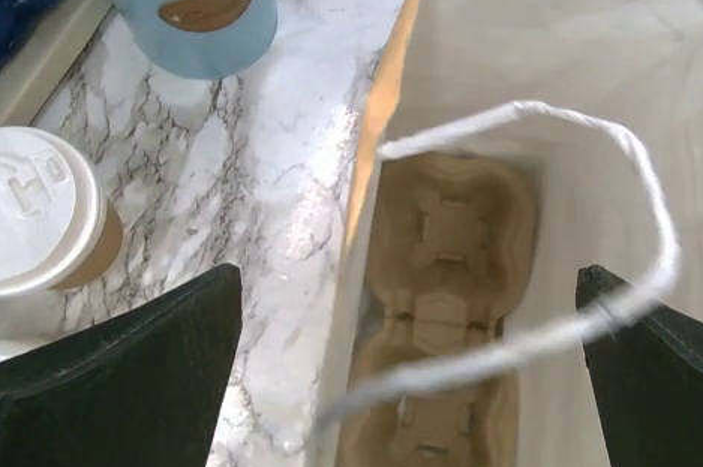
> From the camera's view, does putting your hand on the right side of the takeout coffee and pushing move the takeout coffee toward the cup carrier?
No.
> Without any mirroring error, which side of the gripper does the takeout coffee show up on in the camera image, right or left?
Left.
